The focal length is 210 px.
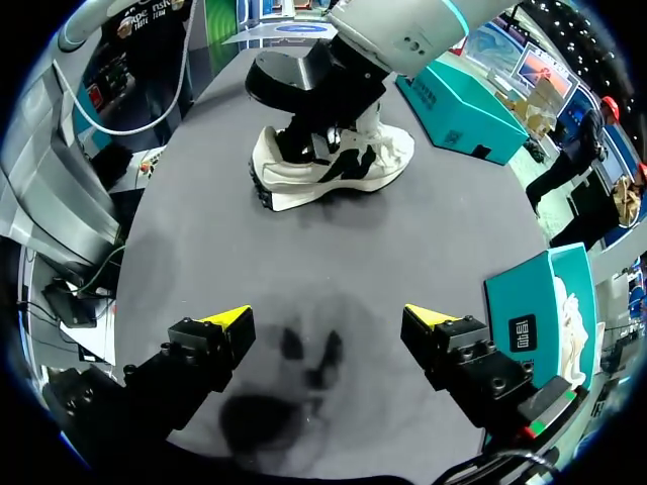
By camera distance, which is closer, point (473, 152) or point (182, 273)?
point (182, 273)

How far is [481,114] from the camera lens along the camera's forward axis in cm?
32.7

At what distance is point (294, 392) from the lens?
205 mm

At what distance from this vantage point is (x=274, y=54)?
0.152 meters

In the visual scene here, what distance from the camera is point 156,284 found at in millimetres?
236

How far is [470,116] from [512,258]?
1.040 ft

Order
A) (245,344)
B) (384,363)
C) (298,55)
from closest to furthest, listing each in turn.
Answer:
(245,344) < (384,363) < (298,55)

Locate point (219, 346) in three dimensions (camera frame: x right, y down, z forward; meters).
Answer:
(-0.043, 0.045, 0.068)

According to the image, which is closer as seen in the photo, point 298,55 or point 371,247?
point 371,247

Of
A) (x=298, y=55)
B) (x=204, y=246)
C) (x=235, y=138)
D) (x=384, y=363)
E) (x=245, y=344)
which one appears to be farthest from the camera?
(x=298, y=55)

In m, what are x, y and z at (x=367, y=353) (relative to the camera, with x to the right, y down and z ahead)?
(0.050, 0.153, 0.238)

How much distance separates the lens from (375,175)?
0.978 feet

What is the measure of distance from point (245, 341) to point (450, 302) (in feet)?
0.976

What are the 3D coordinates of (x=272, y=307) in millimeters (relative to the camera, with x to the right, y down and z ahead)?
(-70, 95, 252)

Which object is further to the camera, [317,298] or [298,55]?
[298,55]

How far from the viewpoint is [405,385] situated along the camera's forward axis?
0.219 m

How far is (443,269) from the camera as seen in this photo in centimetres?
30.1

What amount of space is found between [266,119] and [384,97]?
35.1 cm

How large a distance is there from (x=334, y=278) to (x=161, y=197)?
335 mm

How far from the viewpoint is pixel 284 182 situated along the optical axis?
0.273 meters

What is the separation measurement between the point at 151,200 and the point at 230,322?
1.201 ft

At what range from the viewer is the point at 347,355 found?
0.771 ft

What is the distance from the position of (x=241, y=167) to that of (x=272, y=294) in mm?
227
